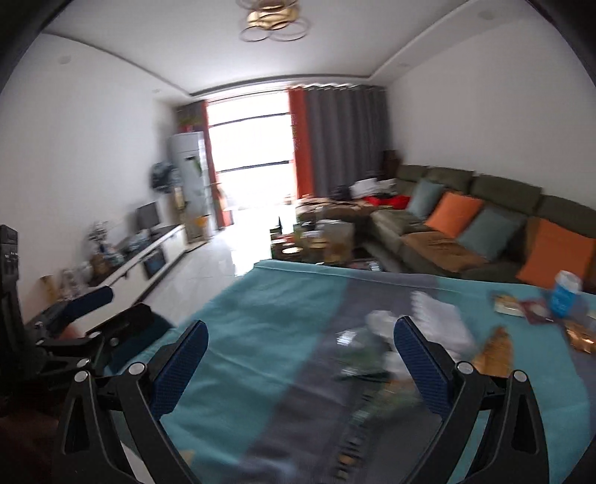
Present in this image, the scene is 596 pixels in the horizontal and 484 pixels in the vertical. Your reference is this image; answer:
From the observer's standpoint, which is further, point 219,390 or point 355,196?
point 355,196

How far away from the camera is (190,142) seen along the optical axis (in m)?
2.845

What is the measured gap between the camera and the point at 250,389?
222mm

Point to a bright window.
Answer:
(249, 156)

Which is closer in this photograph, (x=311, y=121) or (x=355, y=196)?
(x=355, y=196)

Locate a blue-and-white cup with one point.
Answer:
[564,292]

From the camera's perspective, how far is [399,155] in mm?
3123

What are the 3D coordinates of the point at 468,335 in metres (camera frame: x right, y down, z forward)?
(0.206, 0.094, 0.214)

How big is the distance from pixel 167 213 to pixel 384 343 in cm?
342.4

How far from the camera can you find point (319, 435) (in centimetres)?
16.7

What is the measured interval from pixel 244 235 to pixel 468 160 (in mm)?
3090

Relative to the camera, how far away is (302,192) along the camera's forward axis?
11.989ft

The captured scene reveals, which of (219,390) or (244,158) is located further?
(244,158)

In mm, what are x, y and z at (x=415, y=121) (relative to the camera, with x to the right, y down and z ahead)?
(1591, -1897, 2467)

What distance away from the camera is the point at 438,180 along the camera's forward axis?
1.905 m

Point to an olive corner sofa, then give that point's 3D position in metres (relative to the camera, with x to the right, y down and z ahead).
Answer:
(428, 249), at (0.846, -0.058, 1.345)

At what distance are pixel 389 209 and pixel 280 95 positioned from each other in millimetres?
2800

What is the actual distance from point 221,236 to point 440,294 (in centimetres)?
346.7

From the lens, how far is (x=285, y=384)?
22.7 cm

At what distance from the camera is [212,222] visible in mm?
3479
